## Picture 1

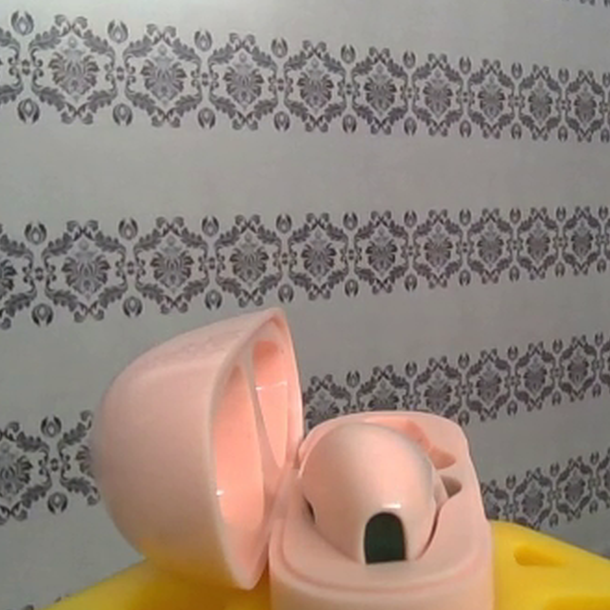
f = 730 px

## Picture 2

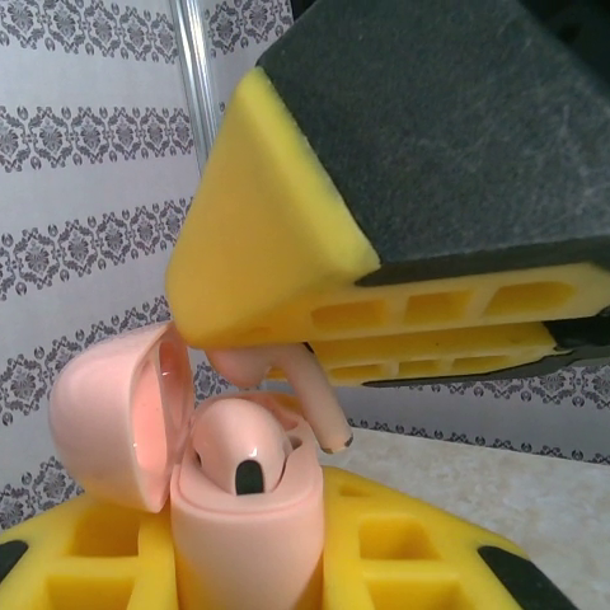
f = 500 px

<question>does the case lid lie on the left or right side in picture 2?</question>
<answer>Left</answer>
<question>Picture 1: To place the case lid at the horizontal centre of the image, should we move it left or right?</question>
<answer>Right</answer>
